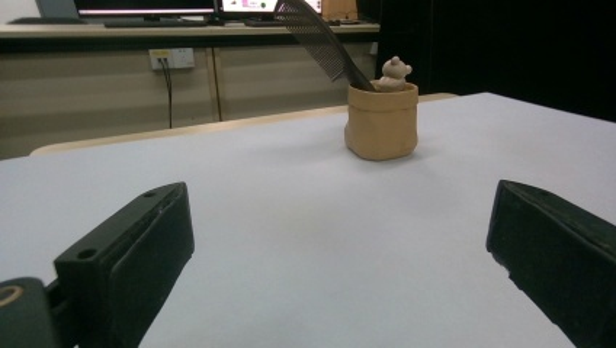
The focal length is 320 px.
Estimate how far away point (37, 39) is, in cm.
109.4
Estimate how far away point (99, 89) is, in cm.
125.0
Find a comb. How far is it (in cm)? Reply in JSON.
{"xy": [324, 50], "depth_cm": 34.0}
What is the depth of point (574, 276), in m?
0.065
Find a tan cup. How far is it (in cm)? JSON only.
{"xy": [381, 125], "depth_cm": 33.4}
